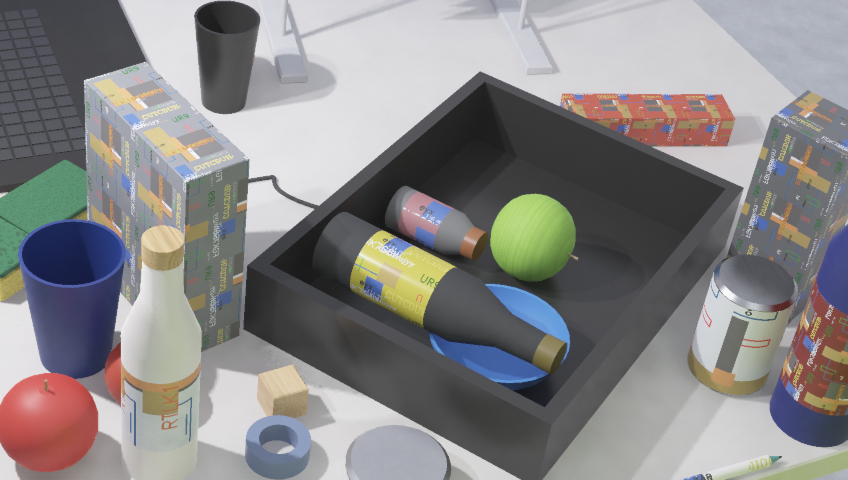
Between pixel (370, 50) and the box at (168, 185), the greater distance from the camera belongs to pixel (370, 50).
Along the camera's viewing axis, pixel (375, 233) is 1.3 meters out.
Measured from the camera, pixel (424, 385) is 1.3 meters away.
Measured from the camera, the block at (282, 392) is 1.3 meters away.
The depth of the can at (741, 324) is 1.3 meters.
